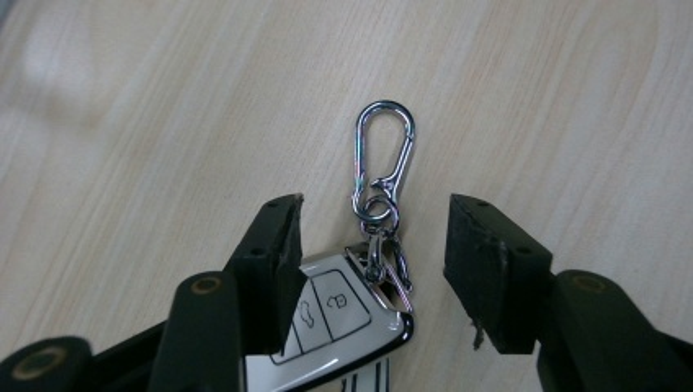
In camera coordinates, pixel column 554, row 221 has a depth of 0.124 m.
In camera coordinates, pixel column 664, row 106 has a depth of 0.124 m.
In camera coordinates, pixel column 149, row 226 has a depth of 0.142 m.
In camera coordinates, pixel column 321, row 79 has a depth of 0.139 m.
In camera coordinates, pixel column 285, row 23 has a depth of 0.143 m.
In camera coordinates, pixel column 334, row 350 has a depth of 0.105 m.
